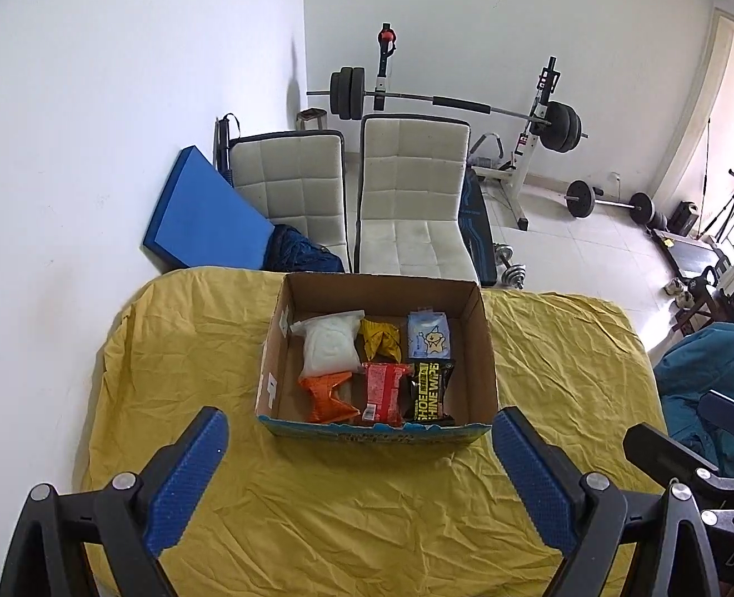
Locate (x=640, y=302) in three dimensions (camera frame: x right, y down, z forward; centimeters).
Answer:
(177.4, 0.8, 168.1)

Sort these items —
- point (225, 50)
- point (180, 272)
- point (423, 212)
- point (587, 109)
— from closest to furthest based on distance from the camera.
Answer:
point (180, 272) < point (225, 50) < point (423, 212) < point (587, 109)

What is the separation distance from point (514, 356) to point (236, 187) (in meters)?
0.915

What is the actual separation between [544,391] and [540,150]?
220.0 cm

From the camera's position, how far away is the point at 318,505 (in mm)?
423

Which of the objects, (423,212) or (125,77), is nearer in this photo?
(125,77)

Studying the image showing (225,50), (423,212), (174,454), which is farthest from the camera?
(423,212)

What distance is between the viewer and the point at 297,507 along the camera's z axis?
1.366ft

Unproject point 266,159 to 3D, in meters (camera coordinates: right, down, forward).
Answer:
(-0.303, -0.427, 0.954)

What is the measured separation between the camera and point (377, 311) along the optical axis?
2.030 feet

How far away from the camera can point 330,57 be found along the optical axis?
172.5 centimetres

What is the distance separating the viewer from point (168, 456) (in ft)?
0.258

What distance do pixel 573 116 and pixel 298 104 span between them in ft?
5.302

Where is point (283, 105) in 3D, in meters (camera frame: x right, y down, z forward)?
(-0.416, -0.981, 1.493)

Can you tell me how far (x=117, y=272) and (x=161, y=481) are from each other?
0.645 metres

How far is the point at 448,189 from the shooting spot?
120.6cm

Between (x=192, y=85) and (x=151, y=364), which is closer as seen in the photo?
(x=151, y=364)

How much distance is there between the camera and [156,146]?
0.599m

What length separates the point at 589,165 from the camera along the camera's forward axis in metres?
2.118

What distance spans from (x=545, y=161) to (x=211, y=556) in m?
2.783

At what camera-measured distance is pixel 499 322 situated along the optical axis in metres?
0.635

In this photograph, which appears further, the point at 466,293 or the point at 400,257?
the point at 400,257

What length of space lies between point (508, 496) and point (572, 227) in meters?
2.209
